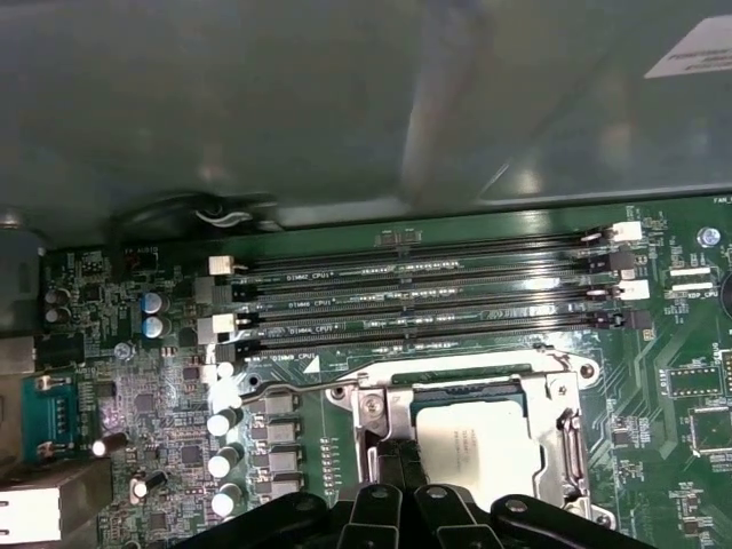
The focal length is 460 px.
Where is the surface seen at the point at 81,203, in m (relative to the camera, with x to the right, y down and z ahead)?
(-0.081, -0.022, 0.129)

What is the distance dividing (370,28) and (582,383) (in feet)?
0.50

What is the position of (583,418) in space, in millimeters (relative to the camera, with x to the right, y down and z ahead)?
(82, 52, 169)

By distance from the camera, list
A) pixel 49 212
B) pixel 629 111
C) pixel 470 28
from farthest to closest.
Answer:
pixel 49 212
pixel 629 111
pixel 470 28

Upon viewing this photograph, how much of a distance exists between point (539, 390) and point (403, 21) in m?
0.14

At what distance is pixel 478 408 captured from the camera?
162mm

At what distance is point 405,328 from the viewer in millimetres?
172

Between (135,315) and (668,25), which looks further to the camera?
(135,315)

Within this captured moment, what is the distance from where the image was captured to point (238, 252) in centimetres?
17.6

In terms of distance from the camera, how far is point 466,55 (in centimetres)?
6.9

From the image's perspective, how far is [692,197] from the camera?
0.17 m

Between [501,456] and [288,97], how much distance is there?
14.0cm

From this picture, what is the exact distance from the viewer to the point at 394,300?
172mm

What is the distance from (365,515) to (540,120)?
93 mm

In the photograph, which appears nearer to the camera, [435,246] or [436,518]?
[436,518]

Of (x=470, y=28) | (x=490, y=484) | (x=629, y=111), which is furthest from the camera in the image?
(x=490, y=484)

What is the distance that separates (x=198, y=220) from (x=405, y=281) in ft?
0.26

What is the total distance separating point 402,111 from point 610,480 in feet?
0.52

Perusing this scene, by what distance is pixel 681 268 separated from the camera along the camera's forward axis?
17.2cm

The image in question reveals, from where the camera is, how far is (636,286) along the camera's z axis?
154 mm

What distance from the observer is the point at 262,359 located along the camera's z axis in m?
0.17

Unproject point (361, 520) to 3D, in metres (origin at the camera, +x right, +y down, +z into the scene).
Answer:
(-0.001, 0.051, 0.096)

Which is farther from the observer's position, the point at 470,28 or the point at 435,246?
the point at 435,246
